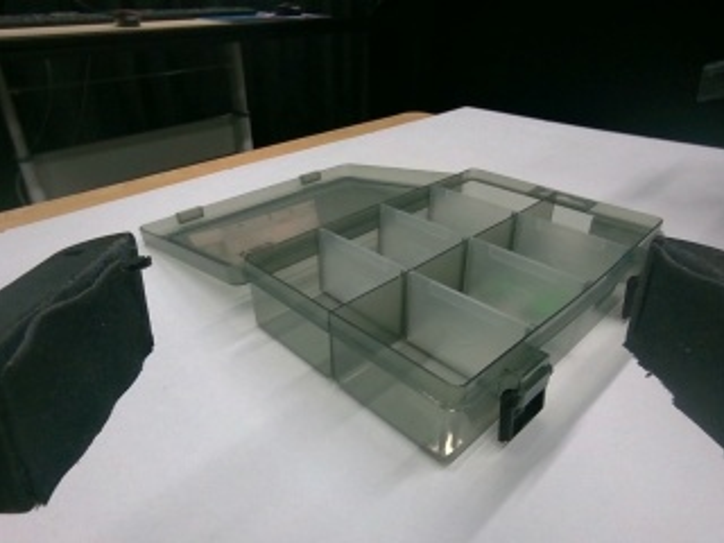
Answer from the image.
| depth of point [691, 471] | 18.2 cm. |
| depth of point [349, 96] | 196.0 cm. |
| depth of point [408, 458] | 18.7 cm. |
| depth of point [10, 299] | 6.6 cm. |
| depth of point [668, 476] | 18.1 cm. |
